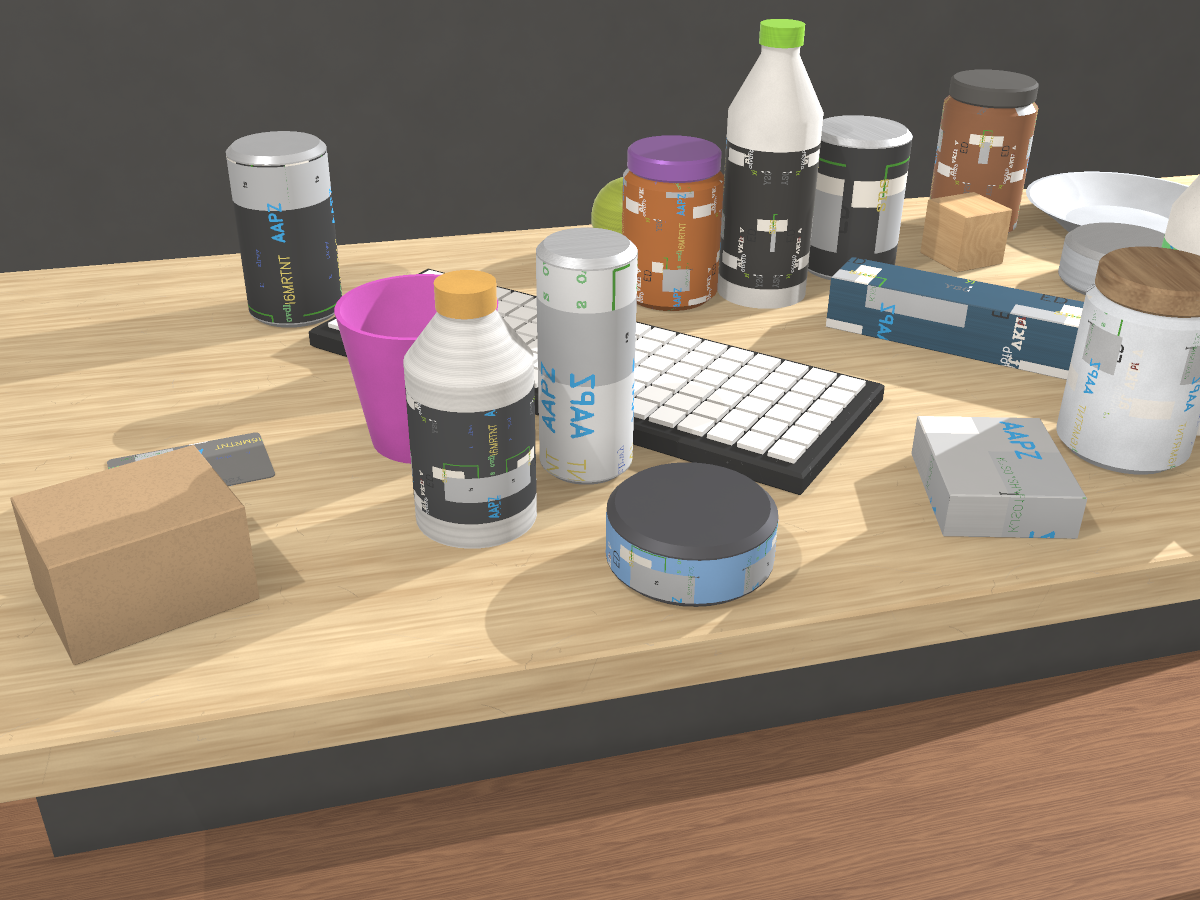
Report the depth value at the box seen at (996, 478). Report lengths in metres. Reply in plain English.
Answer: I'd say 0.650 metres.
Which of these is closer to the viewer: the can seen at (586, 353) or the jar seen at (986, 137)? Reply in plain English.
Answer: The can is in front.
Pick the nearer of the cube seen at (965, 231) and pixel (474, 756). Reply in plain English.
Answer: Pretty sure it's the cube seen at (965, 231).
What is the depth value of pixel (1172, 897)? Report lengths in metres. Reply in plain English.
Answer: Estimated at 1.428 metres.
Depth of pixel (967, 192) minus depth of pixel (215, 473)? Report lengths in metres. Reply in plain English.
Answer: It's 0.409 metres farther away.
